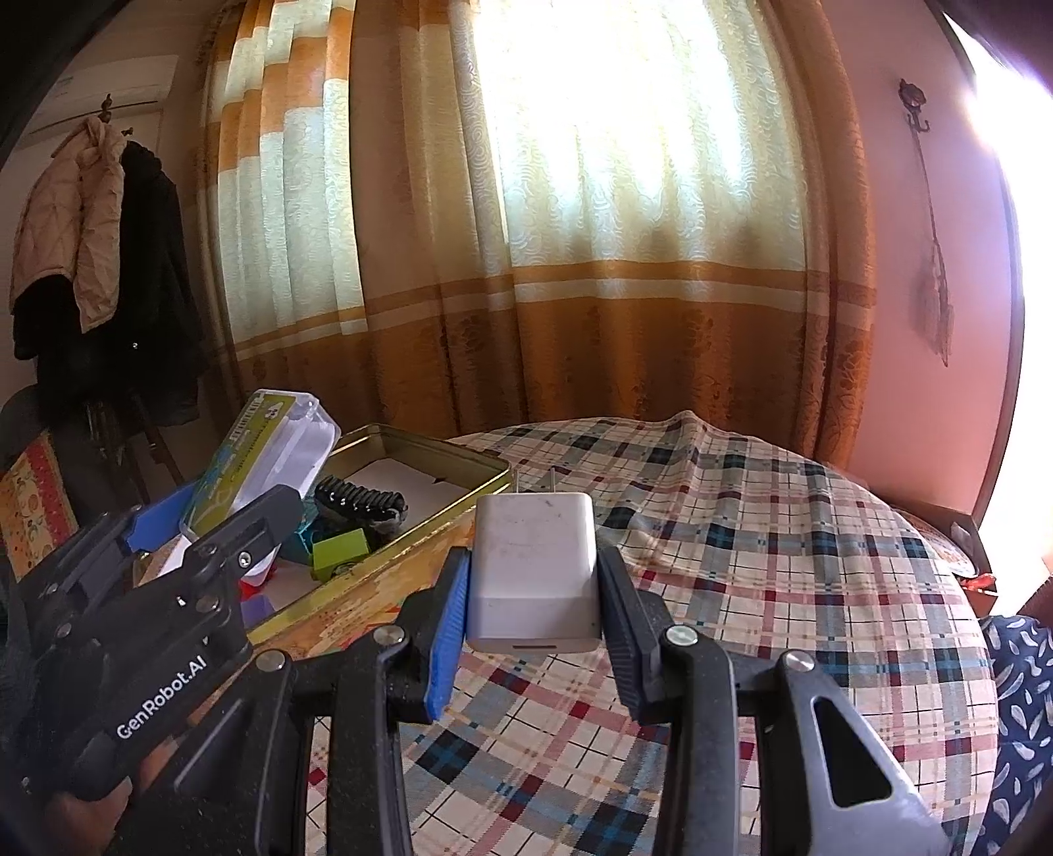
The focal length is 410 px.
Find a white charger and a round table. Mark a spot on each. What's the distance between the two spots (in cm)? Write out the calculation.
White charger: at (535, 567), depth ≈ 11.0 cm
Round table: at (757, 527), depth ≈ 26.9 cm
Difference in the image plane ≈ 17.2 cm
Depth difference = 26.9 - 11.0 = 15.9 cm
Total distance = sqrt(difference in the image plane^2 + depth difference^2) = sqrt(17.2^2 + 15.9^2) = 23.4 cm
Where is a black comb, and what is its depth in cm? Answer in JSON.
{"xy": [359, 504], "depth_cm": 26.4}
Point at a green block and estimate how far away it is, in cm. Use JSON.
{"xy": [339, 554], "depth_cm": 23.0}
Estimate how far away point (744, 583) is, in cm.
22.4
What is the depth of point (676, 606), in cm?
21.9
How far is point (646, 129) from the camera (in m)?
0.491
